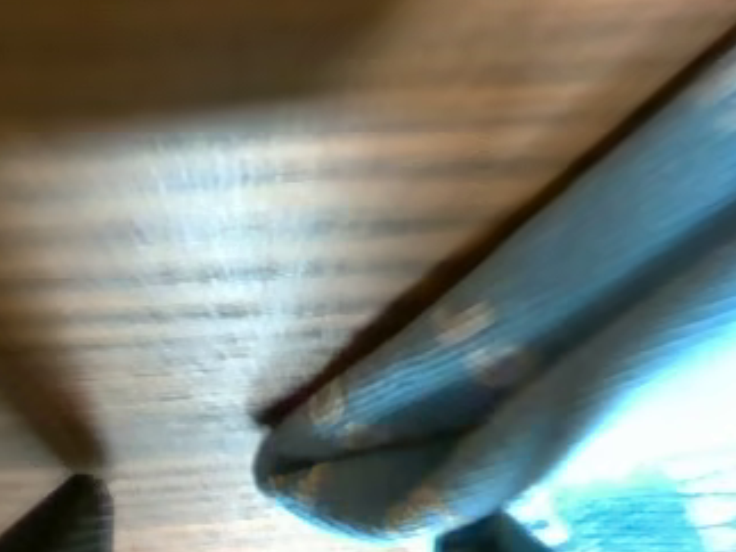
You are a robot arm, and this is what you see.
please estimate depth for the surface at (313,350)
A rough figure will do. approx. 3 inches
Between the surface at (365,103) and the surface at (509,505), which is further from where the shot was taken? the surface at (509,505)
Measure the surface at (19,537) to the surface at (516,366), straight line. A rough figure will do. approx. 2 inches
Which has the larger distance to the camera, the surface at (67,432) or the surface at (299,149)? the surface at (67,432)
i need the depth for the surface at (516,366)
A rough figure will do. approx. 3 inches
